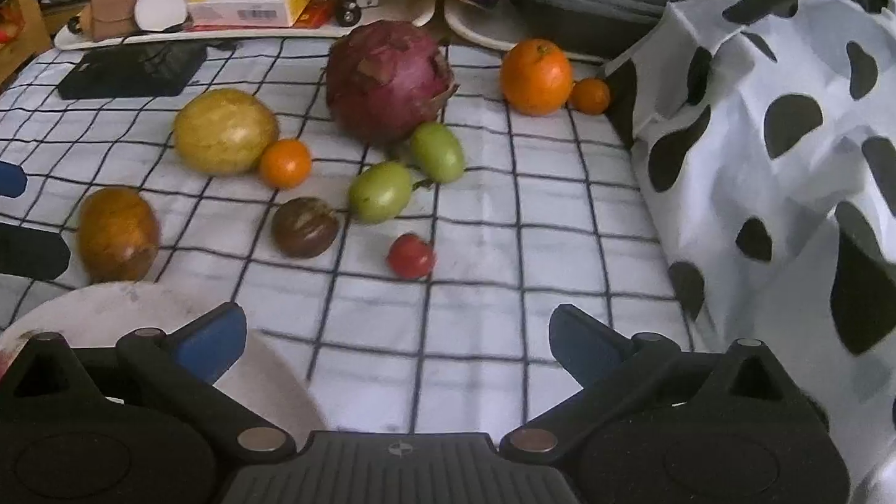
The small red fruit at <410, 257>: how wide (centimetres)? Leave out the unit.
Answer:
2.2
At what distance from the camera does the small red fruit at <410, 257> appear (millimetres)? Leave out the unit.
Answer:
220
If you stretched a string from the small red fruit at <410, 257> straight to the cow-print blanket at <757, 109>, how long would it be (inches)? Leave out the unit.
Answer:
8.8
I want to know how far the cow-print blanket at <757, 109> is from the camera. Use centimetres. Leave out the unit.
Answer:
21.2
